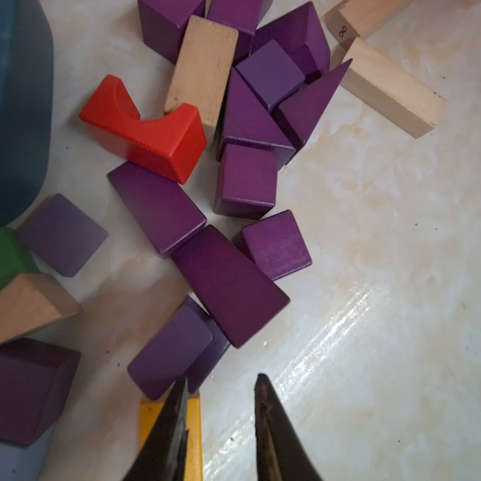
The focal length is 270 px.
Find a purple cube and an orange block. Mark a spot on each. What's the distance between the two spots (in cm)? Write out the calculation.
Purple cube: pixel (61, 234), depth ~ 13.7 cm
Orange block: pixel (165, 144), depth ~ 12.6 cm
Gap across the image ~ 6.8 cm
Depth gap = 13.7 - 12.6 = 1.1 cm
Straight-line distance = sqrt(gap across the image**2 + depth gap**2) = sqrt(6.8**2 + 1.1**2) = 6.9 cm
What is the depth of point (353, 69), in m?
0.177
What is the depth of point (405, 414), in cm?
16.0
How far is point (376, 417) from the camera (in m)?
0.158
